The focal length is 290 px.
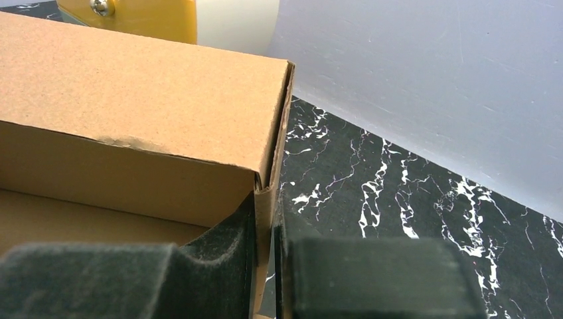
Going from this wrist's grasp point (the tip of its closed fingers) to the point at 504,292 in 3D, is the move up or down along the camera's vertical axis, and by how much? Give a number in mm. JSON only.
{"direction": "down", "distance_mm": 128}

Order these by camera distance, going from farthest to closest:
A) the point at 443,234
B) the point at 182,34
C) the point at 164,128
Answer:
the point at 443,234
the point at 182,34
the point at 164,128

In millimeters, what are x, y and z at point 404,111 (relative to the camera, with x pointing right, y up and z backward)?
(202, 84, -473)

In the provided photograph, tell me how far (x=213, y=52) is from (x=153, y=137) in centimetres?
4.7

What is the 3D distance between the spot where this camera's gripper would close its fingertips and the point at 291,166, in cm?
24.1

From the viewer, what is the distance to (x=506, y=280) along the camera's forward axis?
33.1 cm

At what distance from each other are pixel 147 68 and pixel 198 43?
0.208m

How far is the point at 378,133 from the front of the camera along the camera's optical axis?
1.622 feet

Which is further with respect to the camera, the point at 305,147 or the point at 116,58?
the point at 305,147

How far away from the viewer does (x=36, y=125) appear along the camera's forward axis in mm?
85

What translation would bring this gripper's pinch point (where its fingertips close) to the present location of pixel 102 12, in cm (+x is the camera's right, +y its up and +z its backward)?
(-18.3, 17.7, -15.4)

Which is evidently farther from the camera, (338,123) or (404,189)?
(338,123)

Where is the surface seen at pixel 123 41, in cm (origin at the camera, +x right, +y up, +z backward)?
(-6.2, 4.8, -11.2)

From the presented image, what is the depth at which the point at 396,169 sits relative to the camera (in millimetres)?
434

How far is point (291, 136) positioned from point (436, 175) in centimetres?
23.3

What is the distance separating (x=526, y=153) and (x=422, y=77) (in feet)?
0.625

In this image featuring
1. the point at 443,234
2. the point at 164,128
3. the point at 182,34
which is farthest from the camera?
the point at 443,234

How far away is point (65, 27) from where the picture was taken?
0.114 meters

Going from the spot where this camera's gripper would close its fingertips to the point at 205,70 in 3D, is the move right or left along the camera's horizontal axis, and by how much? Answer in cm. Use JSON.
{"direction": "left", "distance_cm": 2.1}

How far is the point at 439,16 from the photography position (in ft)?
1.264

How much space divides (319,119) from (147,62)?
1.311 feet

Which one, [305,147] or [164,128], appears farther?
[305,147]

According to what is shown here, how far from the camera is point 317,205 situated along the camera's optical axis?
34.9cm

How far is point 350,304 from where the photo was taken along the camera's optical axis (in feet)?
0.095

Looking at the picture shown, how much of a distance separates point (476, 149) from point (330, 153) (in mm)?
239

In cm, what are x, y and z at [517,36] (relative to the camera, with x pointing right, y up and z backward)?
(29.7, 15.9, -36.0)

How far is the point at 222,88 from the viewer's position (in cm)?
10.1
